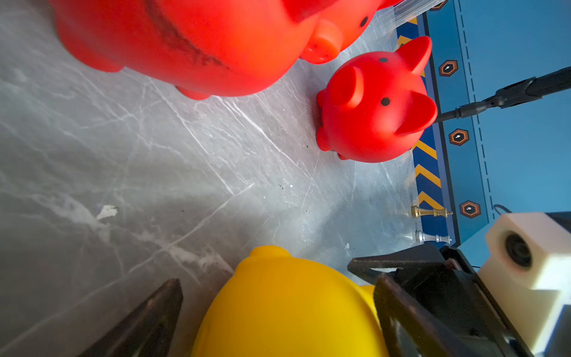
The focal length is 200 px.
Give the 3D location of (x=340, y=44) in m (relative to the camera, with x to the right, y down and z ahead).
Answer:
(0.048, -0.096, 0.157)

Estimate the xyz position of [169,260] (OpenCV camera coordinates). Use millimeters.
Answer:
(-62, 45, 113)

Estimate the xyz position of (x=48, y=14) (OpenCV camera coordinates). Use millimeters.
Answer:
(-103, -68, 89)

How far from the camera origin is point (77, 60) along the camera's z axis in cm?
9.4

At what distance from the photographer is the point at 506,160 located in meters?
0.524

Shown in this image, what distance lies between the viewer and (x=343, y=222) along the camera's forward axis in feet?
0.853

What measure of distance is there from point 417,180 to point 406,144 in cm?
57.3

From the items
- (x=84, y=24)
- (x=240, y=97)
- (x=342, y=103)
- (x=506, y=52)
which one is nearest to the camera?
(x=84, y=24)

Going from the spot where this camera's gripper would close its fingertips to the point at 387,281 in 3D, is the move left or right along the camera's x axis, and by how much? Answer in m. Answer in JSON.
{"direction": "right", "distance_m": 0.048}

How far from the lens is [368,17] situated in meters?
0.152

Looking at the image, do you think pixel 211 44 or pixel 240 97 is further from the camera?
pixel 240 97

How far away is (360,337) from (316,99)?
0.722 feet

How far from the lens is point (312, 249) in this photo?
0.207m

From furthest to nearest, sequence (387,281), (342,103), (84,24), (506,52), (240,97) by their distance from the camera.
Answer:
1. (506,52)
2. (342,103)
3. (240,97)
4. (387,281)
5. (84,24)

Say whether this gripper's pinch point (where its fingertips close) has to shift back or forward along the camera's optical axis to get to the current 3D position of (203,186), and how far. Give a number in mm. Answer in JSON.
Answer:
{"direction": "forward", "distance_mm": 37}

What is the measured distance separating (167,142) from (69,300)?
0.080 metres

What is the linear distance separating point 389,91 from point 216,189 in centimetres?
16.0

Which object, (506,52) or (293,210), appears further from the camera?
(506,52)

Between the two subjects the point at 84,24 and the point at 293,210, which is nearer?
the point at 84,24

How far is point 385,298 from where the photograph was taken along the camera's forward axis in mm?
88

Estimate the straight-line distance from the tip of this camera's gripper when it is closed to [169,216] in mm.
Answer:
72

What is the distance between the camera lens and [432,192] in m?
0.631

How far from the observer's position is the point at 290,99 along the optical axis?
0.206 metres

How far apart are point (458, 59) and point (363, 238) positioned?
641mm

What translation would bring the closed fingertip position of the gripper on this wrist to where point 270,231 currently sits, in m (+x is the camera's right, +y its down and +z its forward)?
(-0.007, -0.006, 0.074)

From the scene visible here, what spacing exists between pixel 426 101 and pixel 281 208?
14.5cm

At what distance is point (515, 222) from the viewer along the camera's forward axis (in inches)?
4.98
